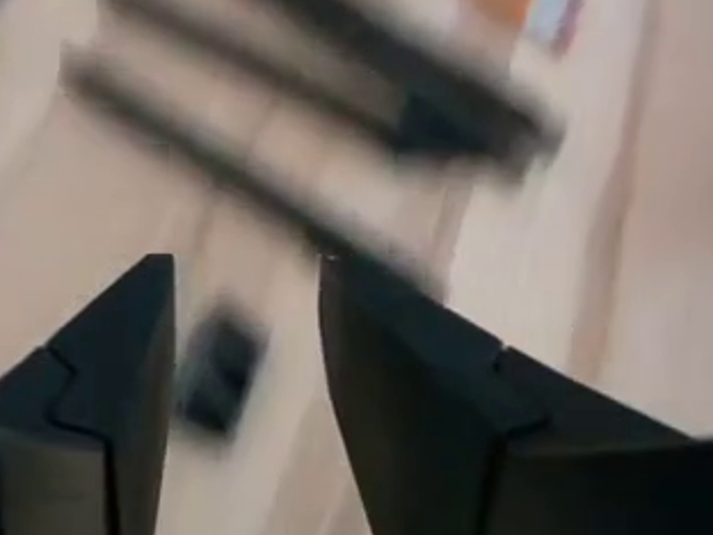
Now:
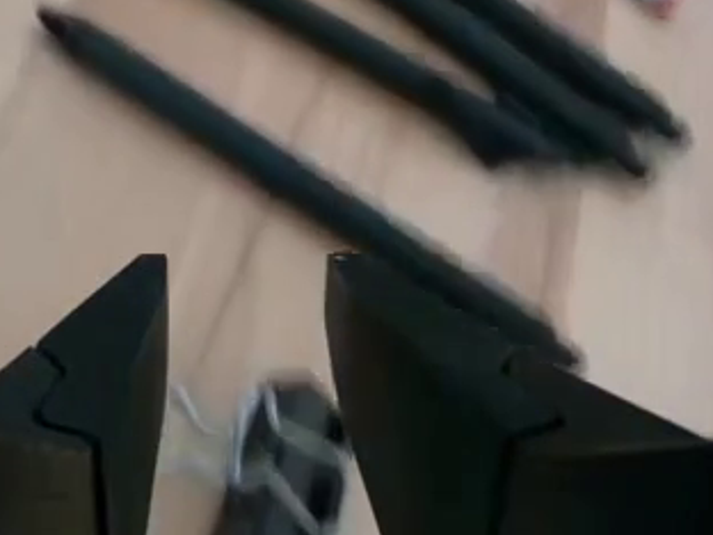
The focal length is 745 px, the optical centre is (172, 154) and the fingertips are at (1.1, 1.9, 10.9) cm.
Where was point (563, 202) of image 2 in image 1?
[458, 187]
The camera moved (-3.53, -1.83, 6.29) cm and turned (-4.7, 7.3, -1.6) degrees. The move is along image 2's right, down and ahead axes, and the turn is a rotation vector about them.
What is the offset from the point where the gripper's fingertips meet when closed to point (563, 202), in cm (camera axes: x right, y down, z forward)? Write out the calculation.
Match in image 1: (458, 187)
Lens distortion: small
Without the rotation = (458, 187) rotated by (4.7, -7.3, 1.6) degrees = (353, 132)
Disparity in x = 353 - 563 = -210 px
Pixels from centre = 353 - 172 = 181 px
Depth = (focal length * move right - pixels from centre * move ahead) / disparity = (745 * (-3.53) - 181 * 6.29) / (-210) = (-2629.85 - 1138.49) / (-210) = -3768.34 / (-210) = 17.9 cm
Right of the camera = (x - centre x) * depth / focal length = (563 - 172) * 17.9 / 745 = 9.4 cm
Down from the camera = (y - centre y) * depth / focal length = (202 - 154) * 17.9 / 745 = 1.2 cm
From the fingertips = (right, down, depth) - fingertips = (9.4, 1.2, 17.9) - (1.1, 1.9, 10.9) = (8.3, -0.7, 7.0) cm
Is that point where the fingertips would close? no
